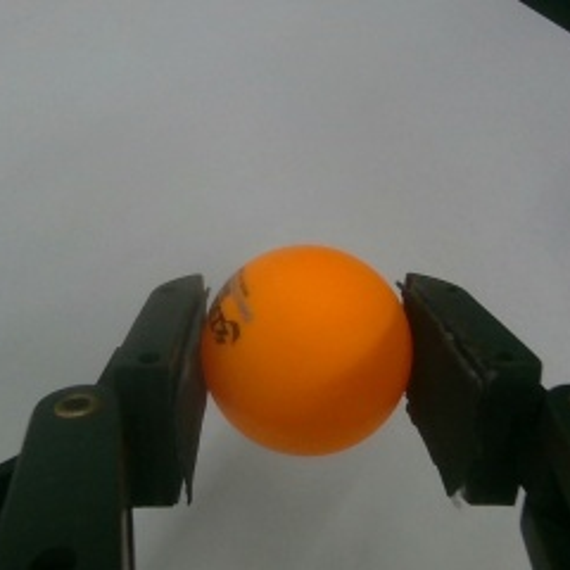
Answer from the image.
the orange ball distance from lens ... 72 millimetres
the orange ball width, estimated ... 32 millimetres
